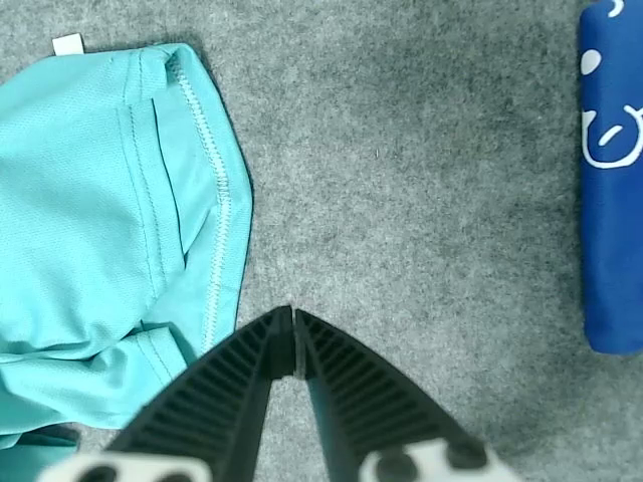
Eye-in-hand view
1. If I drew a straight line from the teal shirt at [101, 231] to the point at [374, 246], how long would it be in inches? A rough figure will do. Tell me briefly.
approx 5 in
2. Of the point at [427, 347] and the point at [390, 69], which one is farther from the camera? Answer in a sentence.
It's the point at [427, 347].
3. What is the Euclidean distance between the point at [390, 69] and the point at [235, 195] in inches? A rough figure will do. Tell me briefly.
3 in or so.
4. How far apart, point to point, are the point at [219, 49] and the point at [524, 98] in inches? A rough figure will do. Tell me briefly.
About 5 in apart.
5. Is the teal shirt at [101, 231] less than 4 in out from the lens?
nope
6. Tell me the distance from the viewpoint to the point at [219, 49]. [inches] A rough figure will do. Tell me briefly.
Close to 7 in.
7. How far is the point at [524, 98] from where the picture was taken in inches? A rough figure will do. Answer in a sentence.
It's roughly 8 in from the lens.
